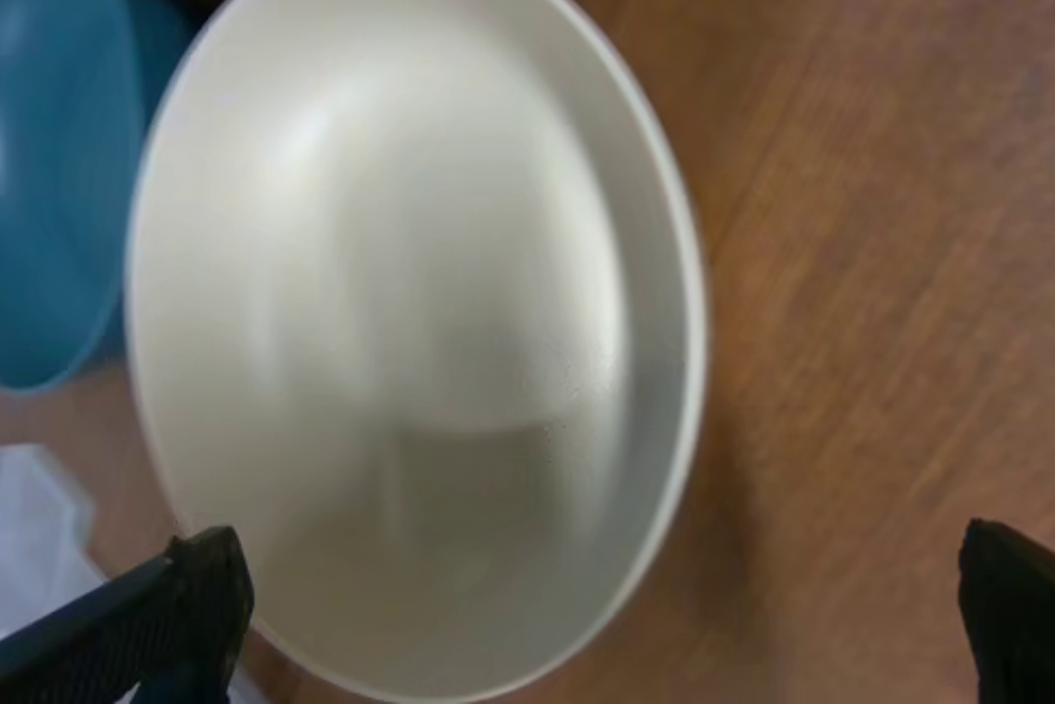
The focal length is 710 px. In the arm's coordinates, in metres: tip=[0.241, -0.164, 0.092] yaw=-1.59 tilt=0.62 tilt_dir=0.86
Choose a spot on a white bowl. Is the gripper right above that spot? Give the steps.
White bowl: pixel (415, 299)
Where the gripper would land: (781, 425)
Error right in the picture ≈ -0.123 m
Error up in the picture ≈ 0.030 m
Picture right, in the arm's axes = (cos(yaw), sin(yaw)) = (cos(-1.59), sin(-1.59)) = (-0.019, -1.000)
Picture up, in the arm's axes = (-sin(yaw), cos(yaw)) = (1.000, -0.019)
Move = error right * picture right + error up * picture up = -0.123 * (-0.019, -1.000) + 0.030 * (1.000, -0.019) = (0.032, 0.122) m
Target = tip + move = (0.241, -0.164) + (0.032, 0.122) = (0.273, -0.042) m
Length of the move = sqrt(0.032^2 + 0.122^2) = 0.126 m
Lined up (within 0.02 m)? 0.126 >= 0.02, so no
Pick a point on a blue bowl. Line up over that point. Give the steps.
Blue bowl: pixel (47, 38)
Where the gripper would land: (781, 425)
Error right in the picture ≈ -0.335 m
Error up in the picture ≈ 0.147 m
Picture right, in the arm's axes = (cos(yaw), sin(yaw)) = (cos(-1.59), sin(-1.59)) = (-0.019, -1.000)
Picture up, in the arm's axes = (-sin(yaw), cos(yaw)) = (1.000, -0.019)
Move = error right * picture right + error up * picture up = -0.335 * (-0.019, -1.000) + 0.147 * (1.000, -0.019) = (0.153, 0.332) m
Target = tip + move = (0.241, -0.164) + (0.153, 0.332) = (0.394, 0.168) m
Length of the move = sqrt(0.153^2 + 0.332^2) = 0.366 m
Lined up before the move (within 0.02 m)? 0.366 >= 0.02, so no
